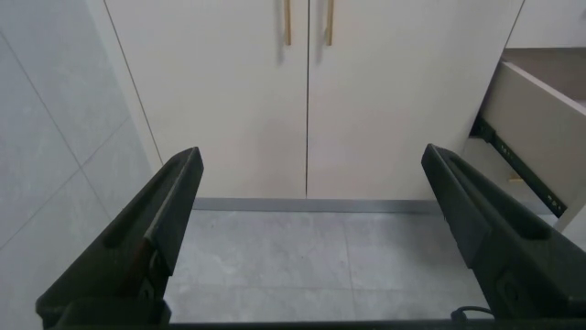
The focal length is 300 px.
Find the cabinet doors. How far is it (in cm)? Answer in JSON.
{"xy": [367, 92], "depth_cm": 68.9}
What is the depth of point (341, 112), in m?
0.726
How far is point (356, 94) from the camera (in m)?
0.696
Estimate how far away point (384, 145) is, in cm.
78.5
